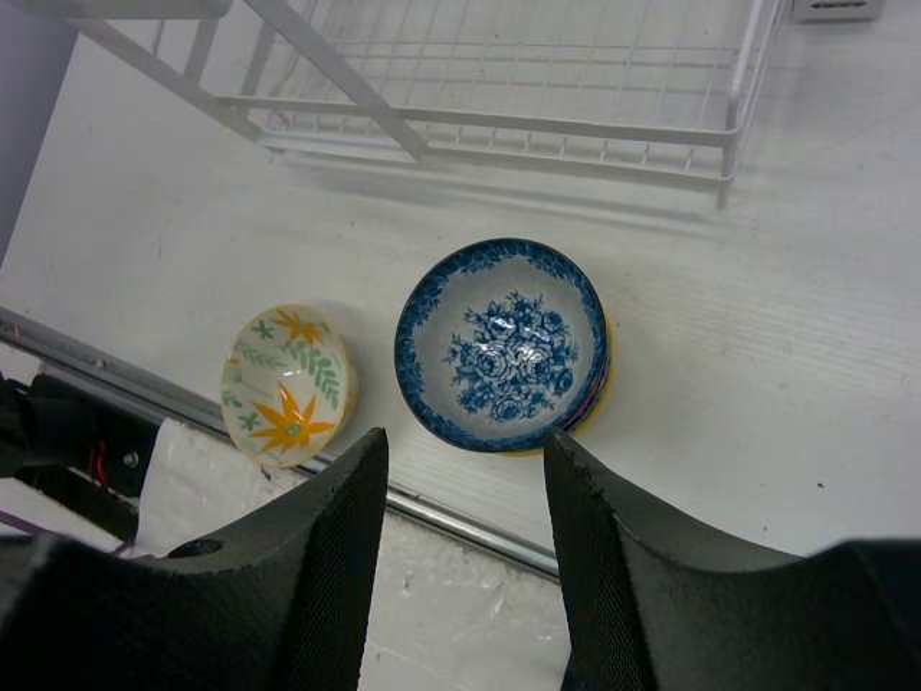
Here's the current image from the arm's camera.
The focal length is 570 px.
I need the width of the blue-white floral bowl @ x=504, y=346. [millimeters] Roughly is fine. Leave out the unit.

118

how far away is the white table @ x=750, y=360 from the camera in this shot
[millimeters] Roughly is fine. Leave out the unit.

344

